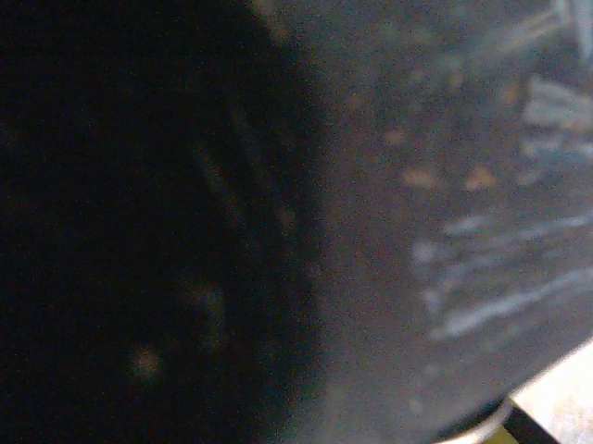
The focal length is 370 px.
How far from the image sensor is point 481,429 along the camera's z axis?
0.190 ft

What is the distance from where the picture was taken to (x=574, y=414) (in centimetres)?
23.0
